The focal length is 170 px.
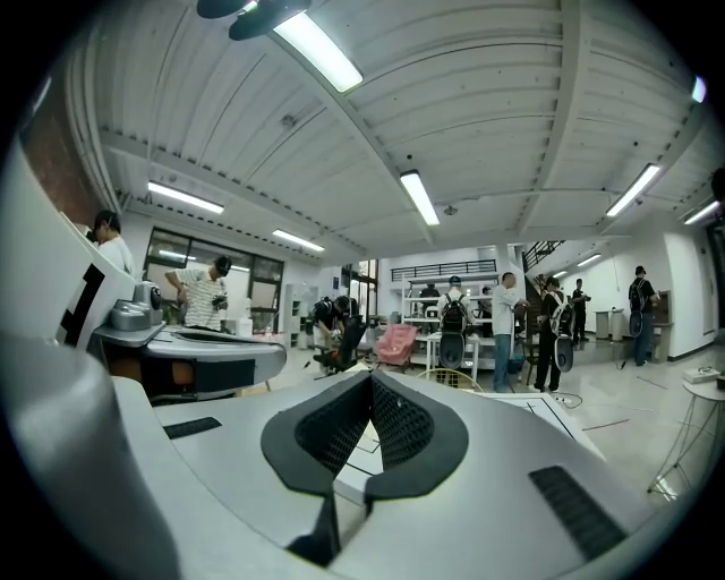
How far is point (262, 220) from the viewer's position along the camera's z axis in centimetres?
289.6

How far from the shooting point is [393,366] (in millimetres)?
3218

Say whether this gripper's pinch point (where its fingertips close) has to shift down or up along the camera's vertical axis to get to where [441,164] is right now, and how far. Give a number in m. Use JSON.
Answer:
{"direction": "up", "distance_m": 1.512}

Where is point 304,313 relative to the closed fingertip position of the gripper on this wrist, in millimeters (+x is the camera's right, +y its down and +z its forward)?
(-1947, 598, 4324)

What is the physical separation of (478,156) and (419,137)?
2.363 ft

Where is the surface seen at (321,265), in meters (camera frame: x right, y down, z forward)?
(-1.785, -0.777, 5.399)

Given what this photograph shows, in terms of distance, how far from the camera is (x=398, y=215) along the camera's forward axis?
287.9 centimetres

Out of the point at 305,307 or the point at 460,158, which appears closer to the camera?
the point at 460,158

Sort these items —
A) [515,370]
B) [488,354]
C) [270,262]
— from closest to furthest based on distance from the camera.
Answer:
[515,370] < [488,354] < [270,262]

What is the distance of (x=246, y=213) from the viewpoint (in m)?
2.60

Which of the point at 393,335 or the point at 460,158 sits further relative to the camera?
the point at 393,335

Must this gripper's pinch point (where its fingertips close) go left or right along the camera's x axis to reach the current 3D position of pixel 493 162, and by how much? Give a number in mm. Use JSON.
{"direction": "right", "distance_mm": 1367}

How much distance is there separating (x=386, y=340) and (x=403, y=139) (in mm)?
3103

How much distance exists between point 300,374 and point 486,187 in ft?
13.17

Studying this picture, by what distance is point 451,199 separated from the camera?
225.9cm

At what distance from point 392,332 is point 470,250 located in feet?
22.02

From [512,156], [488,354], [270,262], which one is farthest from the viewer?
[270,262]

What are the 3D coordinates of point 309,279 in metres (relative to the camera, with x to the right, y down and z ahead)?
(-2.087, -0.322, 5.191)

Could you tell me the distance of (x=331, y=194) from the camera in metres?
2.27

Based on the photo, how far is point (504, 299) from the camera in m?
2.10

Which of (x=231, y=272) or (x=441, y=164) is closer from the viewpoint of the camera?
(x=441, y=164)

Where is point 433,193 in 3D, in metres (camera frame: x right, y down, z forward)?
(0.826, -1.390, 2.212)

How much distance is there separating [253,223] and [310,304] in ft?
8.29

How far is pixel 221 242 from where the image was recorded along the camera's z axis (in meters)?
3.11

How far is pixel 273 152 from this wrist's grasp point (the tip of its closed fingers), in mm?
2346

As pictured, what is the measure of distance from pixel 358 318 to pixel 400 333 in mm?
1369

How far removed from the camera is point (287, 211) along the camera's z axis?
2.55m
